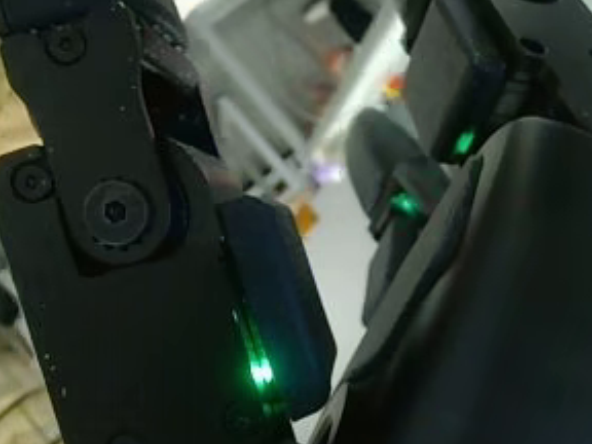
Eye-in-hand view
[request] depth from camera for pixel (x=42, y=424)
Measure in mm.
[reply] 2958 mm
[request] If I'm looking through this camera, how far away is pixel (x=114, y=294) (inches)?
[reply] 3 in
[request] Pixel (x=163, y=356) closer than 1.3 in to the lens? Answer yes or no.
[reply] no
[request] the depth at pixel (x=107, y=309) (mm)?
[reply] 73 mm
